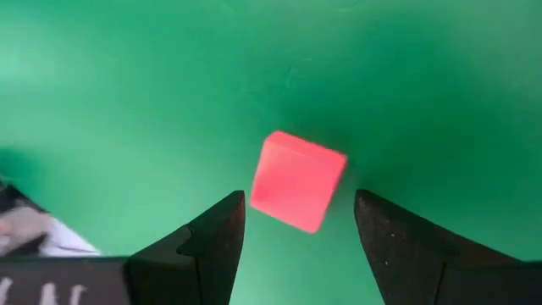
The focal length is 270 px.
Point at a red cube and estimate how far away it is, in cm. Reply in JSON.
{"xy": [296, 180], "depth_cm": 10.3}
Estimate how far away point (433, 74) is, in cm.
9.0
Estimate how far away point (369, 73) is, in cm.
9.7
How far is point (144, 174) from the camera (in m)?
0.166
